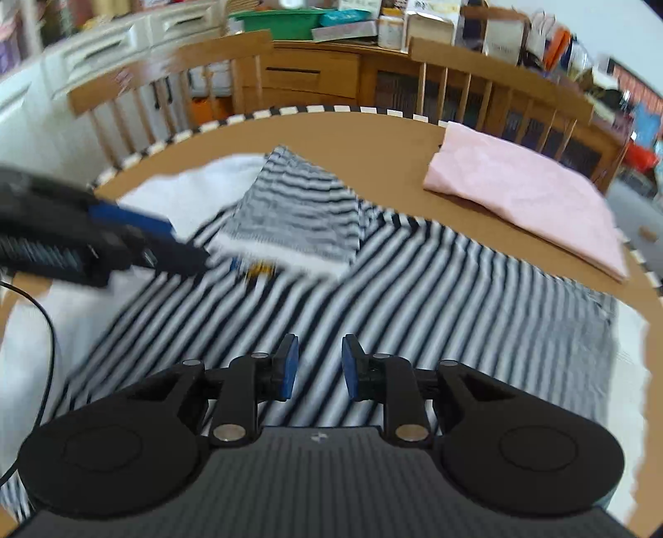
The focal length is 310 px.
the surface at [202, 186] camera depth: 30.8cm.
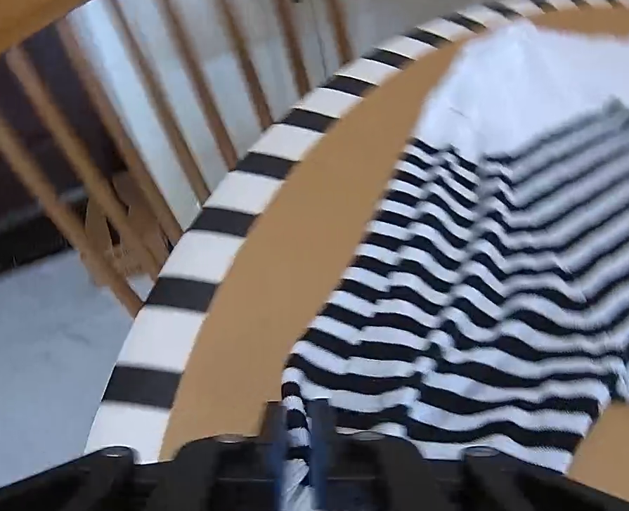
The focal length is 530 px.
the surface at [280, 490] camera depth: 9.7cm.
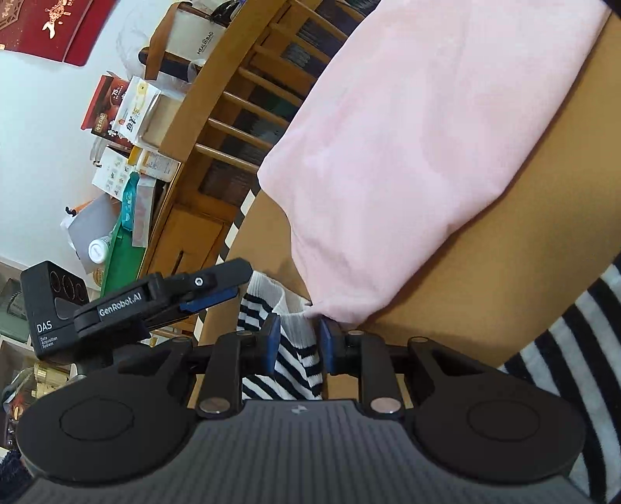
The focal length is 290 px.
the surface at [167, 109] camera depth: 49.6cm.
